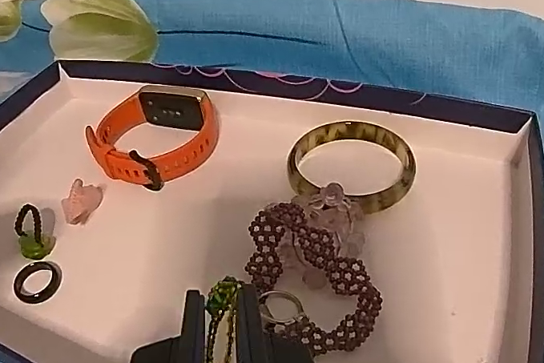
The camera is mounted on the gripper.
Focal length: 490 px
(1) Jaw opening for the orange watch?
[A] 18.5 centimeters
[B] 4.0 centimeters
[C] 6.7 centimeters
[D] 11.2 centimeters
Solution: C
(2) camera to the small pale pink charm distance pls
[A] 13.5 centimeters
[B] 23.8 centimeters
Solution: B
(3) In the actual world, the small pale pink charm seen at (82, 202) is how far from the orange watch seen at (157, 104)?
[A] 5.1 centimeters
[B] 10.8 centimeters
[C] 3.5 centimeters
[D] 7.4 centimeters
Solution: D
